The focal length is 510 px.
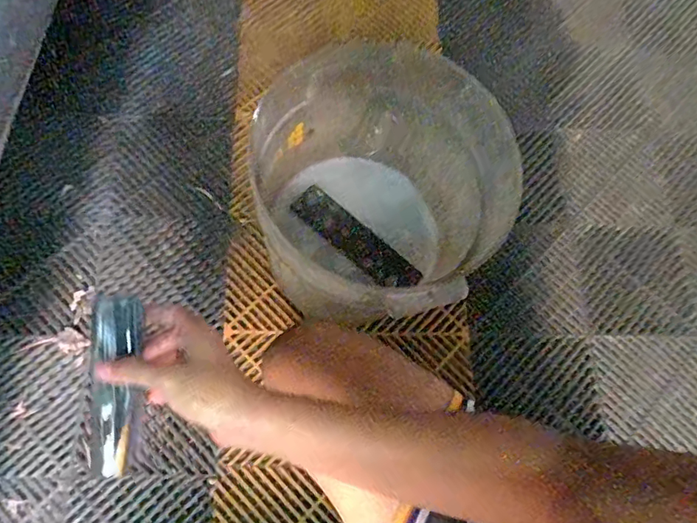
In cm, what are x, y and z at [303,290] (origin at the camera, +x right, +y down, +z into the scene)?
(-7.1, 4.5, 78.3)

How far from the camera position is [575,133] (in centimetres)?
94.2

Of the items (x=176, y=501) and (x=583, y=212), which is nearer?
(x=176, y=501)

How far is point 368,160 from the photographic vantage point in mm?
809

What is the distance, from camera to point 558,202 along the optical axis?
898 millimetres

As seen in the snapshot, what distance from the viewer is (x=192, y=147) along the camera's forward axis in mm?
861

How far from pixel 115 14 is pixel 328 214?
0.539 metres

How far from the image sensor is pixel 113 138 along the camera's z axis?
83.6 cm

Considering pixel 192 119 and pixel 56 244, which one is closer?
pixel 56 244

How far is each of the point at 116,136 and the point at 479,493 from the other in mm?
774

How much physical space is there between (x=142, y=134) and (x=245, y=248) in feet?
0.888

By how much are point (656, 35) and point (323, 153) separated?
69.6cm

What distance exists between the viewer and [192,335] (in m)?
0.400

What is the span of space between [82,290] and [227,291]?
220 mm

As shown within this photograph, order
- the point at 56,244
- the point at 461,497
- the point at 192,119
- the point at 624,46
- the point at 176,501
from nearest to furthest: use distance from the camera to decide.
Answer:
the point at 461,497 → the point at 176,501 → the point at 56,244 → the point at 192,119 → the point at 624,46

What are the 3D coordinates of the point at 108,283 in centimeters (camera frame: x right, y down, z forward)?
(-37.8, 3.5, 77.7)

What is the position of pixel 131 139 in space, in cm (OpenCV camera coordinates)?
(-36.7, -20.7, 84.3)

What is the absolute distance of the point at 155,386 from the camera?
37.2 centimetres

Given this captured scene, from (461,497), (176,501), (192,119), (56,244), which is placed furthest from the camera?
(192,119)

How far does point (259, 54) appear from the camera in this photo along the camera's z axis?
0.910 metres

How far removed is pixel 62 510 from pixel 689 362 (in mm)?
961

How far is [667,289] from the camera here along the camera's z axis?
0.886 metres

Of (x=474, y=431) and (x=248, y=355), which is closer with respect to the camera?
(x=474, y=431)
